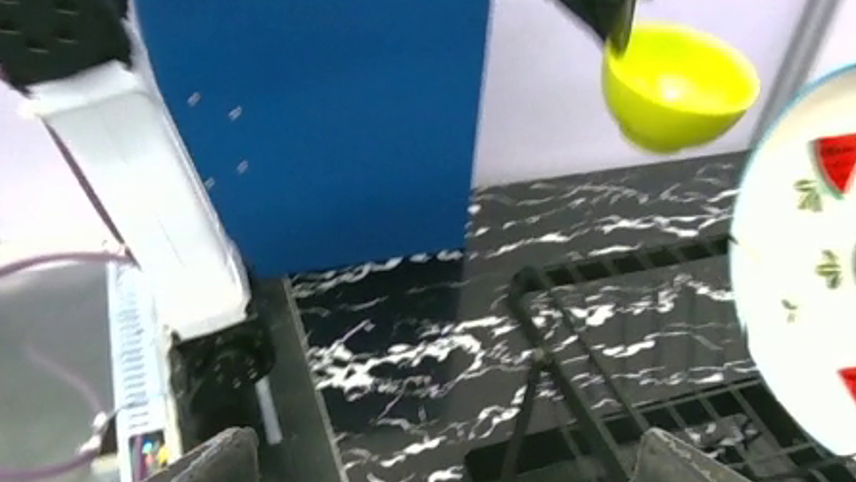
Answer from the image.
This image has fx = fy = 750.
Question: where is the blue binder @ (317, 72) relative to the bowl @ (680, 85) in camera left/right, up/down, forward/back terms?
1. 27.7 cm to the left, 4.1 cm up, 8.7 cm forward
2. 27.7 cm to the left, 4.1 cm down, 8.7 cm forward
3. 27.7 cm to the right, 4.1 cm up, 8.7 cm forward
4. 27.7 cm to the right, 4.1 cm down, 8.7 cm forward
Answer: 1

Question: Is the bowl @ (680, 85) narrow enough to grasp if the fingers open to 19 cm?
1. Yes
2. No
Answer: 1

